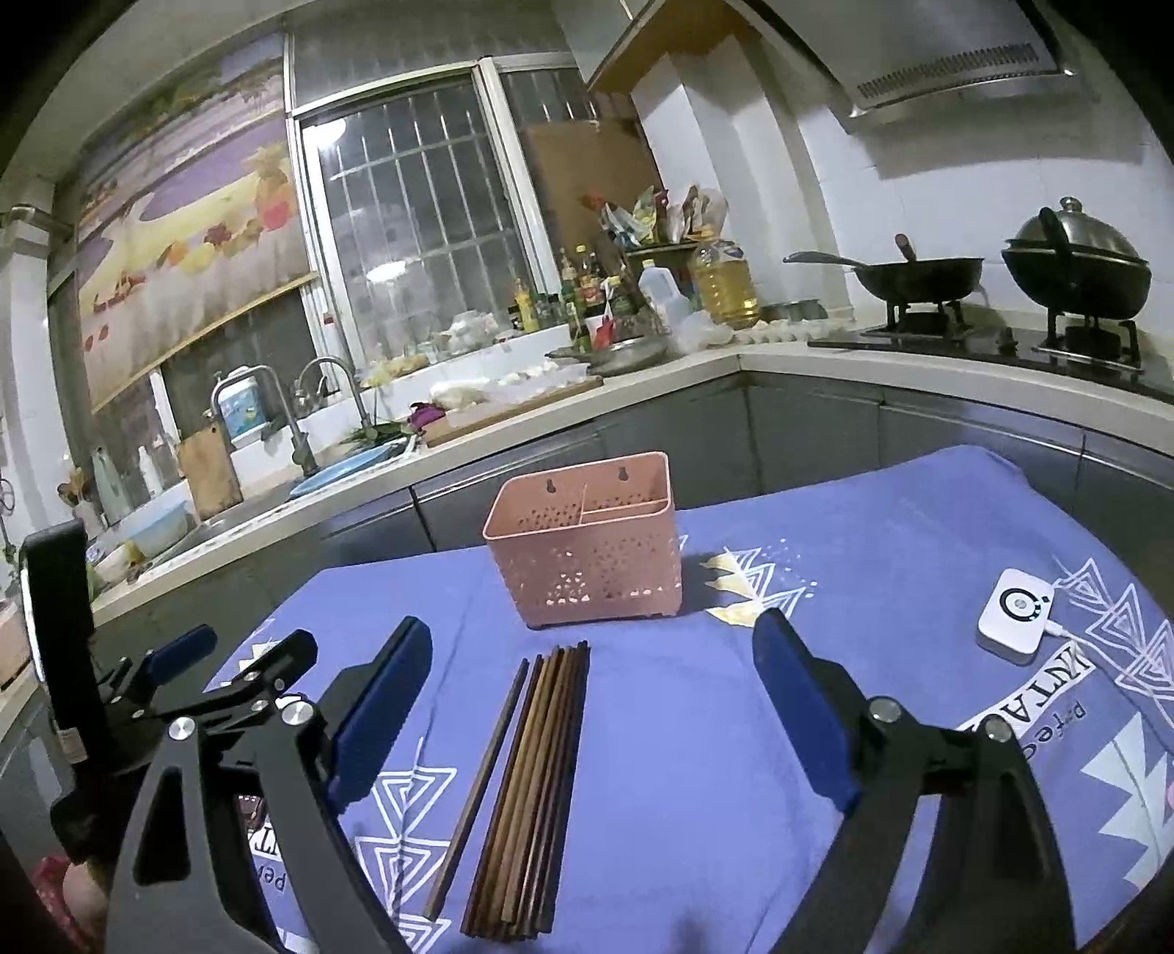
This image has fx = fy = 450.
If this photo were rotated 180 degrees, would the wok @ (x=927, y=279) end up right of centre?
no

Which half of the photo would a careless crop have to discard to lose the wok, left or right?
right

